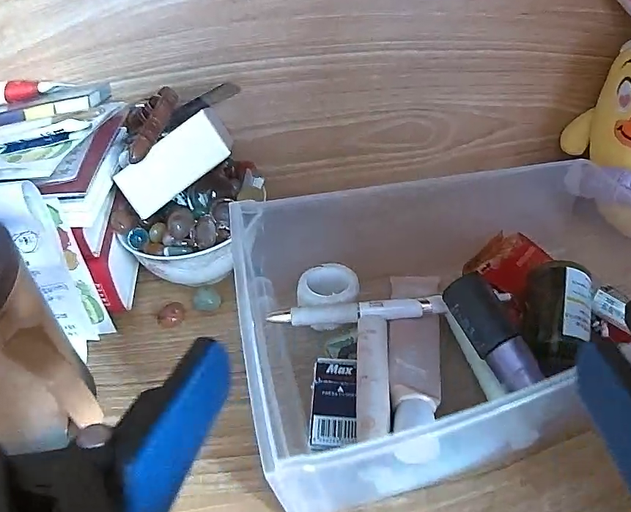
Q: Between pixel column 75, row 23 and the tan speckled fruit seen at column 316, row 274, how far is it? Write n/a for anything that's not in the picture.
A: n/a
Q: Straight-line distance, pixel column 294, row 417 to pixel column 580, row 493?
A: 0.153 m.
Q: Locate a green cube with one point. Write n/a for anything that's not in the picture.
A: n/a
